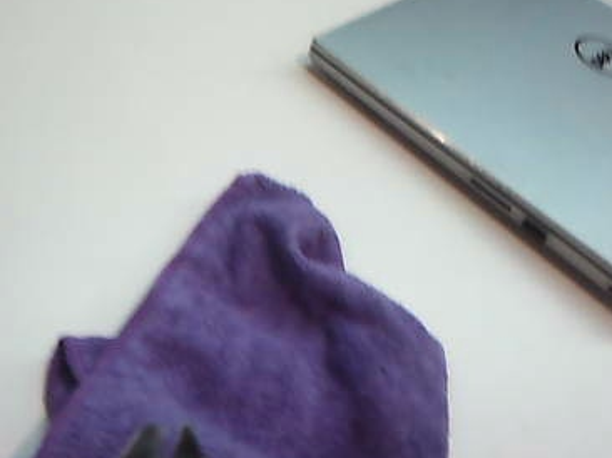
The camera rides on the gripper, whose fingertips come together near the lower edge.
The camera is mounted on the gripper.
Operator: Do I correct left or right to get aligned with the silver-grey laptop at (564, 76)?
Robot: Right
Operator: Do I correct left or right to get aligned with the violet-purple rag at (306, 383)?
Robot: Right
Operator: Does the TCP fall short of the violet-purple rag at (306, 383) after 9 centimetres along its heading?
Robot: Yes
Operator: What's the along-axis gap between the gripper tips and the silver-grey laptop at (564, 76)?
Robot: 364 millimetres
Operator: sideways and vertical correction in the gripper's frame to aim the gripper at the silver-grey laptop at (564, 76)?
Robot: 202 millimetres to the right / 104 millimetres down
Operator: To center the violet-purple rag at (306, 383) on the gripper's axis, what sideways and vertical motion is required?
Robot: 33 millimetres to the right / 141 millimetres down
